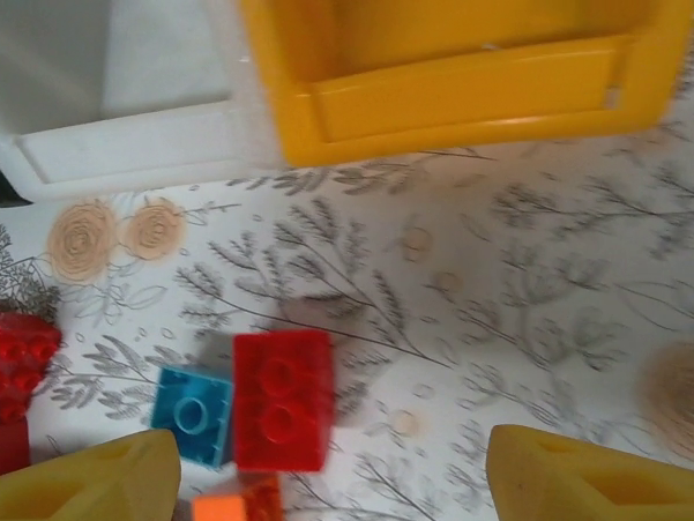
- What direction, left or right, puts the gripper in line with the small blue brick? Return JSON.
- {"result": "left"}
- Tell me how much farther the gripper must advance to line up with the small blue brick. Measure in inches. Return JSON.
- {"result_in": 2.5}
